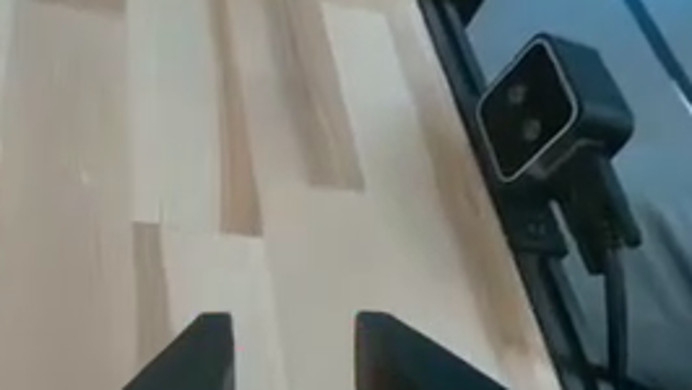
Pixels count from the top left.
* **the spot at pixel 100,170 depth (from camera):** 26.6cm
* **the spot at pixel 139,360 depth (from camera):** 22.9cm
* **the spot at pixel 552,19 depth (from camera):** 228.4cm
* **the spot at pixel 534,352 depth (from camera):** 29.4cm
